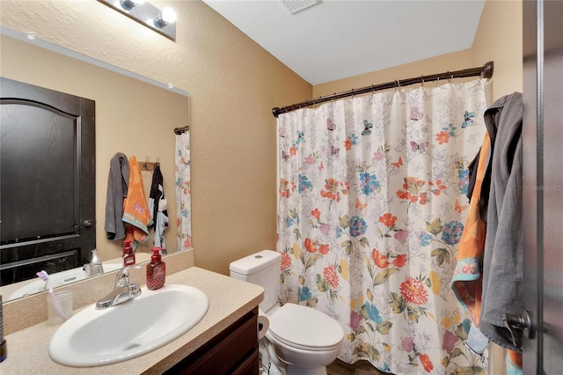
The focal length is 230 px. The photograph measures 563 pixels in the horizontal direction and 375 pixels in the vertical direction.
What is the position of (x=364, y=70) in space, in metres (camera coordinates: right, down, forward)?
(0.81, -1.13, 2.19)

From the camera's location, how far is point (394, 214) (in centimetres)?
148

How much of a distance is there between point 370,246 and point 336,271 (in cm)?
32

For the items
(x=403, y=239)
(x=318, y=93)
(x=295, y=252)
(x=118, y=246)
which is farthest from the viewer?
(x=318, y=93)

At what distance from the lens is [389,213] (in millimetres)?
1479

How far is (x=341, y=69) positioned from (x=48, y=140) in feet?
7.12

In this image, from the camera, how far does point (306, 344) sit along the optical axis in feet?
4.04

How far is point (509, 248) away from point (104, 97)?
5.06 feet

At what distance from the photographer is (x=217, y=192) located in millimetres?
1490

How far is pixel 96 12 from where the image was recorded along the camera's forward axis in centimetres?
96

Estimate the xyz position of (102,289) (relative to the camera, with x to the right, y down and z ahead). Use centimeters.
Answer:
(-74, 42, 93)

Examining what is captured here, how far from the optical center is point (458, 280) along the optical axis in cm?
85

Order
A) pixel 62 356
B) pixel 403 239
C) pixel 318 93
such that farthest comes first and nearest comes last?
pixel 318 93 > pixel 403 239 > pixel 62 356

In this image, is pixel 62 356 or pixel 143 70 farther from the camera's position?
pixel 143 70

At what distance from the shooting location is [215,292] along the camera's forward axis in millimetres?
981

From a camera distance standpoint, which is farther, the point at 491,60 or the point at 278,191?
the point at 278,191

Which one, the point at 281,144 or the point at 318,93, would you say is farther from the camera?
the point at 318,93

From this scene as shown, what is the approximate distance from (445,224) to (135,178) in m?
1.70

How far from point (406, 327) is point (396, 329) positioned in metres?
0.07

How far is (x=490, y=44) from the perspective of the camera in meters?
1.28

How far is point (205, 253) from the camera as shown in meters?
1.40

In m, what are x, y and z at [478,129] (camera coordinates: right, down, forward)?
(1.11, -0.32, 1.27)

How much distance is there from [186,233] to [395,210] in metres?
1.31
